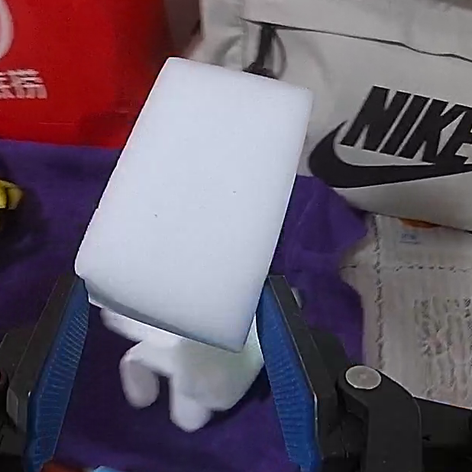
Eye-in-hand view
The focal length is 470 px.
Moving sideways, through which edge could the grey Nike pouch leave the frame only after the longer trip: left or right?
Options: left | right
left
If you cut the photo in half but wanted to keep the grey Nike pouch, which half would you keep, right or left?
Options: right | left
right
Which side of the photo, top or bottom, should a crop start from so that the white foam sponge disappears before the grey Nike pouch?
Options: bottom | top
bottom
